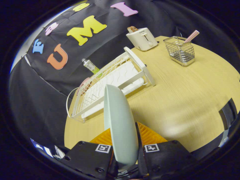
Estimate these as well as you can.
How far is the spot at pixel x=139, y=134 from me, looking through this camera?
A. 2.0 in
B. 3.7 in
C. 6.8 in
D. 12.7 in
B
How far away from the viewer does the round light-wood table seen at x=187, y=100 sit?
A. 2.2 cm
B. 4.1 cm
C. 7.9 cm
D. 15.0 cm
D
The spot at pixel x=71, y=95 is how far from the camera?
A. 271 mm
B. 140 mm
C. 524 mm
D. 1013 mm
D
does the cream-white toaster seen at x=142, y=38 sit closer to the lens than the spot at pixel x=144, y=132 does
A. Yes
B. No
B
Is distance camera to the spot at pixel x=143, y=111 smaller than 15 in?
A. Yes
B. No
A
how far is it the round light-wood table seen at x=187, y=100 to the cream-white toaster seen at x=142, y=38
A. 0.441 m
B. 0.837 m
A
